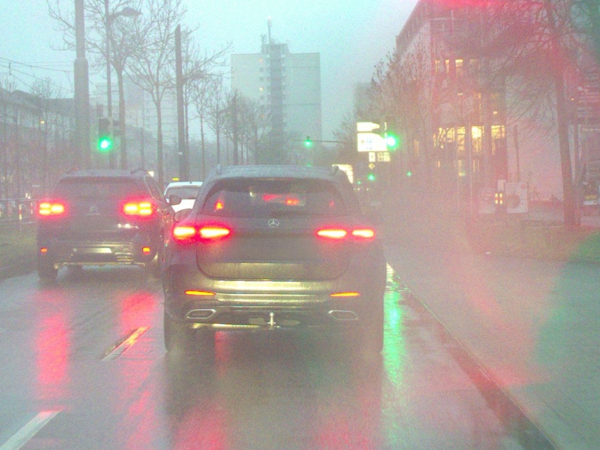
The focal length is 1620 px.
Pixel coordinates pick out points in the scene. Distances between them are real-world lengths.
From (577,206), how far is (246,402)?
24627 millimetres

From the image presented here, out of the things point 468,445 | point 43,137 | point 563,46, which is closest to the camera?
point 468,445

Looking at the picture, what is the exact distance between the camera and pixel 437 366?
12.6 meters

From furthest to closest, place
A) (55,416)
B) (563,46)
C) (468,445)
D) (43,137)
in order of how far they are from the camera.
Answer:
(563,46) → (43,137) → (468,445) → (55,416)

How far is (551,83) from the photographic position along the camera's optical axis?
3187 centimetres

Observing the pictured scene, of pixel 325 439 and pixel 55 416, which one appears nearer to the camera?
pixel 55 416

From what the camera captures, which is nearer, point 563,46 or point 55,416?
point 55,416

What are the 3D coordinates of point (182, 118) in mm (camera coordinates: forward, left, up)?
(12831, 930, 838)

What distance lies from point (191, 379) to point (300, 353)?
0.87m

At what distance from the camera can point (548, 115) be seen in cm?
3170

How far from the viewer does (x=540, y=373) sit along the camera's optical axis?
12209 millimetres

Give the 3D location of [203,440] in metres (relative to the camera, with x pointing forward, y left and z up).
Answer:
(12.61, 0.75, -1.66)

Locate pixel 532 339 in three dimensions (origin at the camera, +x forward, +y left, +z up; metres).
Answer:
(14.80, -2.13, -1.04)

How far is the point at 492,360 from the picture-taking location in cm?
1272

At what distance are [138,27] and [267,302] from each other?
39.1 metres

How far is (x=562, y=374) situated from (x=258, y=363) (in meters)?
2.37

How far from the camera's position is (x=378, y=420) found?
12.6m

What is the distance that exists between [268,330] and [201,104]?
1.83 meters

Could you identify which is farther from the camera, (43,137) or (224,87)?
(43,137)

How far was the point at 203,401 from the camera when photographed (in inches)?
498

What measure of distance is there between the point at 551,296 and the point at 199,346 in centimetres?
814

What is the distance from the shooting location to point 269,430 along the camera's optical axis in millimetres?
12695

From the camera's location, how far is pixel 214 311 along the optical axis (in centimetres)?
1273
